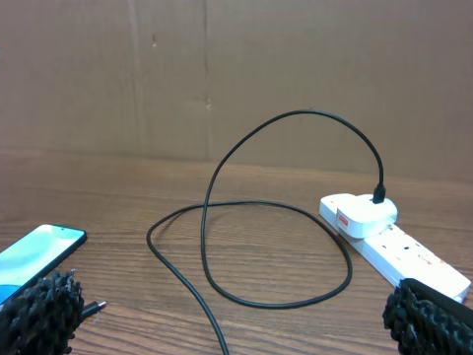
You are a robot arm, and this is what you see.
### Operator check: the phone seen at (x=31, y=257) left or right of TCP?
left

### What forward distance along the approach axis separates the fingertips from the phone seen at (x=31, y=257) in inches? Leave out the unit.
8.8

